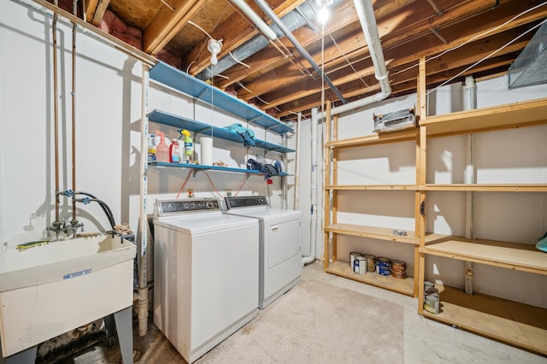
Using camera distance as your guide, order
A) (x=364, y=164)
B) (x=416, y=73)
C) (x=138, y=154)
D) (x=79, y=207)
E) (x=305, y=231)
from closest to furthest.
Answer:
(x=79, y=207) → (x=138, y=154) → (x=416, y=73) → (x=364, y=164) → (x=305, y=231)

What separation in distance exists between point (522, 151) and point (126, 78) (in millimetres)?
3905

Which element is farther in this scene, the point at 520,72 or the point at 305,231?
the point at 305,231

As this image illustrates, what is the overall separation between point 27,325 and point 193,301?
2.38 feet

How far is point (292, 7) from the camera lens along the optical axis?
4.25 feet

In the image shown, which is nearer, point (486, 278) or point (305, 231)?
point (486, 278)

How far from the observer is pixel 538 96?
6.10 ft

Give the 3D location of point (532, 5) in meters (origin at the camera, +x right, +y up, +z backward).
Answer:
(1.98, 1.35, -1.42)

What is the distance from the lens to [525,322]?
161cm

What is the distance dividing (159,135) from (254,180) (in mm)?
1441

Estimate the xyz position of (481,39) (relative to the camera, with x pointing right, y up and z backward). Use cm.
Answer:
(197, 135, -177)

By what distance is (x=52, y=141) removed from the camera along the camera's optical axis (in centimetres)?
134

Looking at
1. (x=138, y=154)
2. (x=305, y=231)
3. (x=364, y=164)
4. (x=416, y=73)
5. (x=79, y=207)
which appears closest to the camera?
(x=79, y=207)

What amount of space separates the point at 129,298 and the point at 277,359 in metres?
1.07

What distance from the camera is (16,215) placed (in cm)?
123

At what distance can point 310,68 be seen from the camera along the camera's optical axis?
6.95 ft

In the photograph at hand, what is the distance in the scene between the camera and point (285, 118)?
3.55 m

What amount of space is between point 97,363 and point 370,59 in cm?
360

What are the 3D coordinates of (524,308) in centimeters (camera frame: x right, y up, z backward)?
(242, -122, -180)

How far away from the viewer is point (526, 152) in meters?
1.88

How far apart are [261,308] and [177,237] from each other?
3.72 ft

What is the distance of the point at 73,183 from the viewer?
1364 mm
